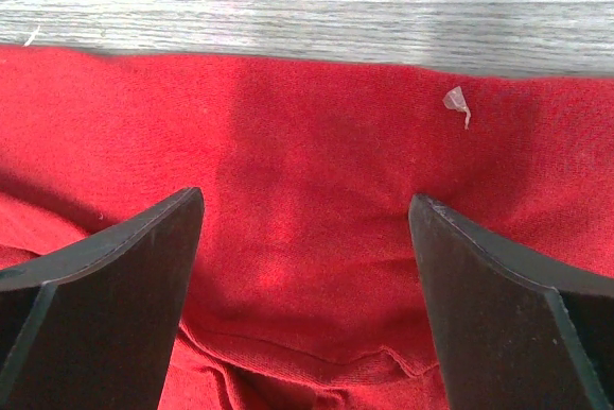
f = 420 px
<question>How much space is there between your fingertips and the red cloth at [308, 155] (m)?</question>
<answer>0.019 m.</answer>
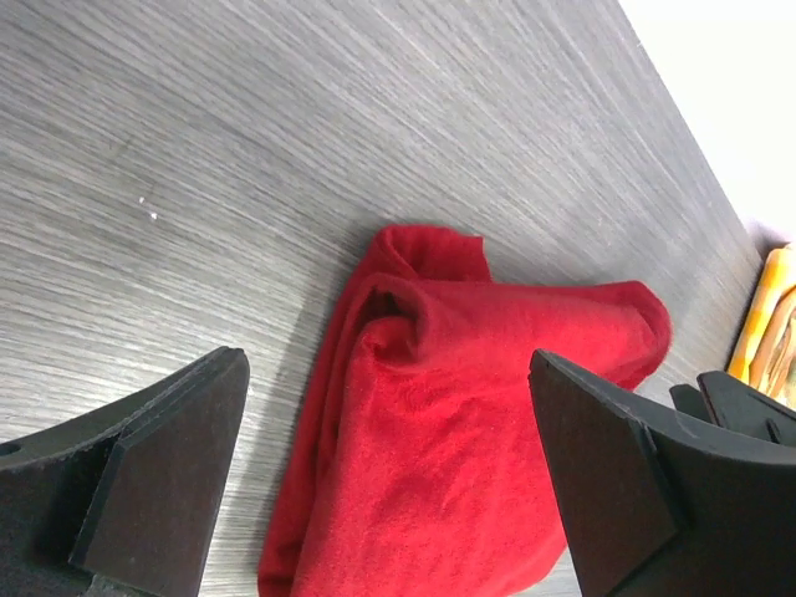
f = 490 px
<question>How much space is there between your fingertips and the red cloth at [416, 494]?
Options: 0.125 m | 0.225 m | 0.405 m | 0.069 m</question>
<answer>0.125 m</answer>
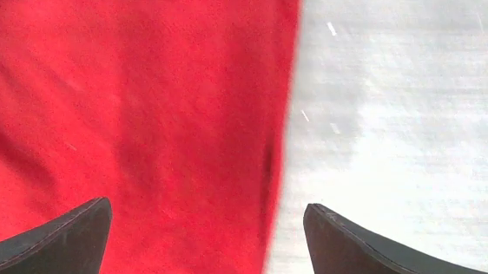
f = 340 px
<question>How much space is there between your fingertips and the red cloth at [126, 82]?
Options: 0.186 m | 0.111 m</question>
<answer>0.111 m</answer>
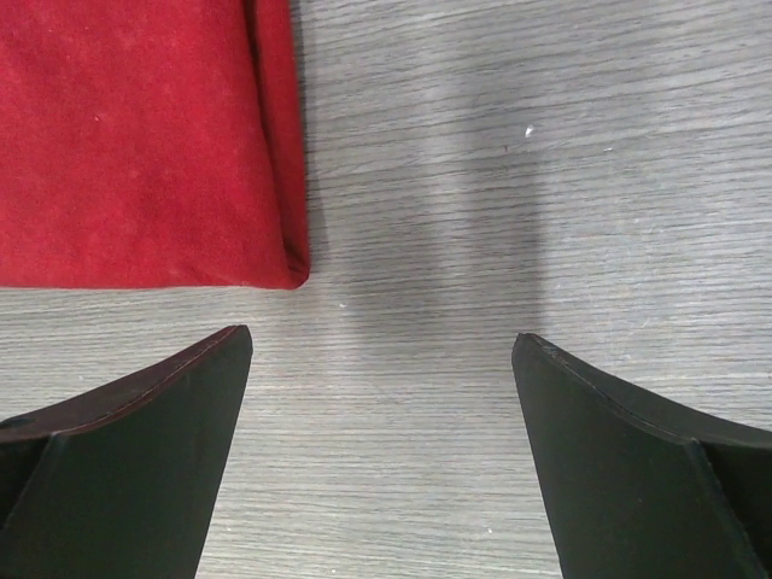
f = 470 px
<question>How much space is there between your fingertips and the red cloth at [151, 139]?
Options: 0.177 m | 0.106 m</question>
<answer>0.106 m</answer>
